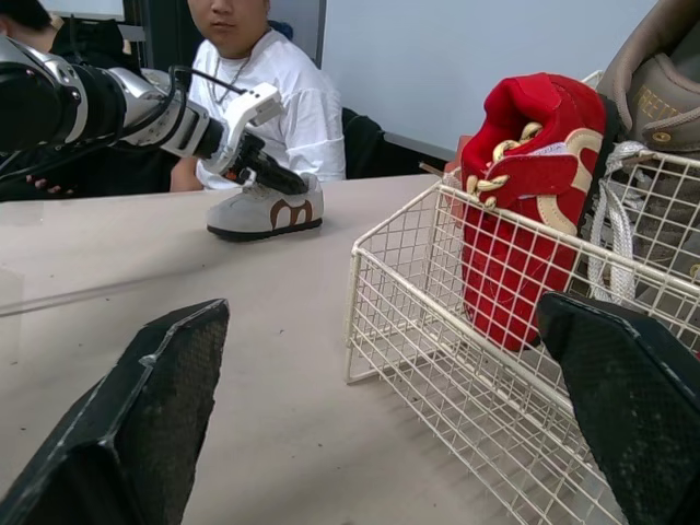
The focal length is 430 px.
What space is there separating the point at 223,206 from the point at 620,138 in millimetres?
397

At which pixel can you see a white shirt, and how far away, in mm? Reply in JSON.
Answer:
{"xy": [315, 118], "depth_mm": 922}

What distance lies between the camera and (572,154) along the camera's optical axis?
0.715ft

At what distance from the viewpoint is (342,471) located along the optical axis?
242 millimetres

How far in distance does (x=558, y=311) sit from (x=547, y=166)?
0.153m

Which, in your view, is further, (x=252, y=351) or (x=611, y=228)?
(x=252, y=351)

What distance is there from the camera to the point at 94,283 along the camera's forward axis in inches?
15.56

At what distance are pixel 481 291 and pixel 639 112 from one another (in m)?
0.134

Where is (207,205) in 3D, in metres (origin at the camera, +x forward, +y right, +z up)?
(0.611, -0.203, 0.088)

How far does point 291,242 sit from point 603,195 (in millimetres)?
344

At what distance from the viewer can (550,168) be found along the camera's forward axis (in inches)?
8.63

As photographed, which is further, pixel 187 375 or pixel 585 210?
pixel 585 210

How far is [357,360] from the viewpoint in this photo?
1.074ft

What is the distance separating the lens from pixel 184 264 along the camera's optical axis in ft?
1.444

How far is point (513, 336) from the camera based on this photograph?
0.251 meters

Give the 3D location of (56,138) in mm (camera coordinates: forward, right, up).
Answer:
(312, -216, 95)

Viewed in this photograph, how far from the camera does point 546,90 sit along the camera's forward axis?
0.221m

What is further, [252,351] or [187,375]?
[252,351]
